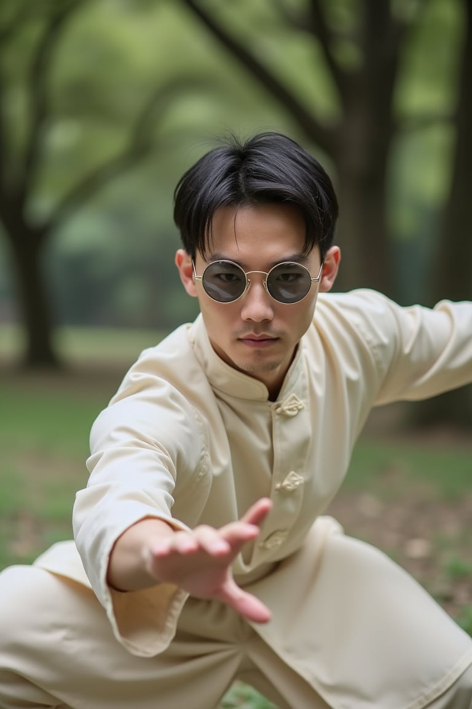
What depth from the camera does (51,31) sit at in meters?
14.3

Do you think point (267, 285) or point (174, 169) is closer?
point (267, 285)

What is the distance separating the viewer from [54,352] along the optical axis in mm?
17047

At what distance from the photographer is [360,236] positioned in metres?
9.73

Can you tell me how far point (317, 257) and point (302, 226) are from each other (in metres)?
0.14

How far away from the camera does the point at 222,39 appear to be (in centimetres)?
966

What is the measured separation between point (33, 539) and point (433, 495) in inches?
121

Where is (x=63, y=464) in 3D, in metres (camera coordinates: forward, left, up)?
(7.88, 1.55, -0.99)

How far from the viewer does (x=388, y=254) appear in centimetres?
992

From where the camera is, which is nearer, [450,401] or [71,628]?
[71,628]

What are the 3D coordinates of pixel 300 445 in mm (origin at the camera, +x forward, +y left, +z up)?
(2730, -203, -285)

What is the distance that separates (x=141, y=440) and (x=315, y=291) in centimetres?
74

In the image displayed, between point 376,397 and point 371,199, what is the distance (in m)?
6.79

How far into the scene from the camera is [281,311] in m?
2.52

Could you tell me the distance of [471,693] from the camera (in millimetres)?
2639

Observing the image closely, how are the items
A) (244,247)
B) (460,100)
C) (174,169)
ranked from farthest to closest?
(174,169) → (460,100) → (244,247)

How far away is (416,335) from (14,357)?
1793cm

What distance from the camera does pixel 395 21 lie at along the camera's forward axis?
9344mm

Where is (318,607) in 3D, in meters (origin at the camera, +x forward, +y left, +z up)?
(2.87, -0.27, -0.83)

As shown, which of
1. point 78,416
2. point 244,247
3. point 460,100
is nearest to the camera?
point 244,247

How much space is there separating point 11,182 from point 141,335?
48.6 ft

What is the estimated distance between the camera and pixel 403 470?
7.54m
